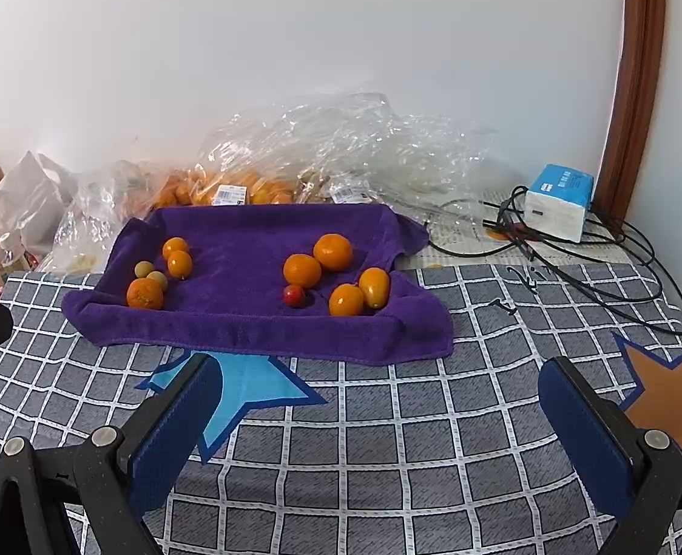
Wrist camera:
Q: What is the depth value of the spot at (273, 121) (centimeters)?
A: 52.2 cm
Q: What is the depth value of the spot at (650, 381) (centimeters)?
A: 25.3 cm
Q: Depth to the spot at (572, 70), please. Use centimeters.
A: 44.6 cm
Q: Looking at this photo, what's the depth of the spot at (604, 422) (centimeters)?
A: 6.5 cm
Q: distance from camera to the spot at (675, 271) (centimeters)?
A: 38.8 cm
